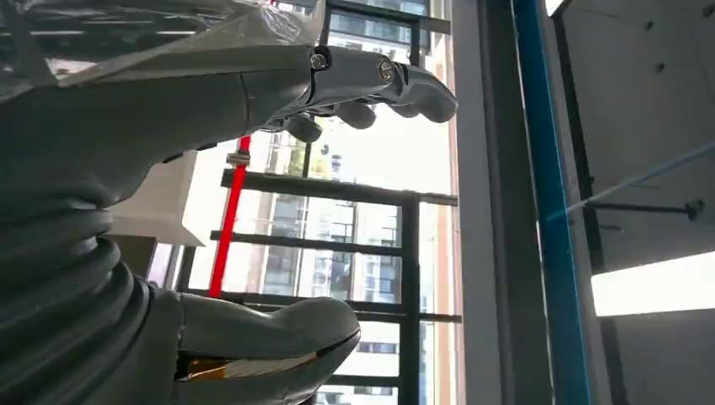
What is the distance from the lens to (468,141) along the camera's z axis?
2948 mm

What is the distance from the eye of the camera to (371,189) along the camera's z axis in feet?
9.573

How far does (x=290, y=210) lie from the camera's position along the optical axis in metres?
2.797

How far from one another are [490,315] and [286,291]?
1.487m

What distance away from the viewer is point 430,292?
282.8 centimetres

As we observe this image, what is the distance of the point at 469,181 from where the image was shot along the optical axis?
2.852m

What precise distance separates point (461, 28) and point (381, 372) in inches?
117.92

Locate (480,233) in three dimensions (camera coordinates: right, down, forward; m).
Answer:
(0.886, 0.219, 2.751)

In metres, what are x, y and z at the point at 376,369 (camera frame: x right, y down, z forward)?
(0.091, 1.188, 2.585)

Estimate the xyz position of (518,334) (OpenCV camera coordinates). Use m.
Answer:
(1.071, 0.898, 2.479)

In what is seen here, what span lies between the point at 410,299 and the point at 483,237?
0.728 metres

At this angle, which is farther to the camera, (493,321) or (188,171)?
(493,321)

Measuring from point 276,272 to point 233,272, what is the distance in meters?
0.301

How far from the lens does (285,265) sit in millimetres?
2685

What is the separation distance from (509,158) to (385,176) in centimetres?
99.0

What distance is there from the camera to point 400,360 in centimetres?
262.6

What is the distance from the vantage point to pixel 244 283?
2.613 meters

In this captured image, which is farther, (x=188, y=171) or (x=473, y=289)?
(x=473, y=289)

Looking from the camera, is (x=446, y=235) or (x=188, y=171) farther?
(x=446, y=235)

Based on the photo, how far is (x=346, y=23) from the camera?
3.328m

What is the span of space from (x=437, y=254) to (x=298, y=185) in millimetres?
1240
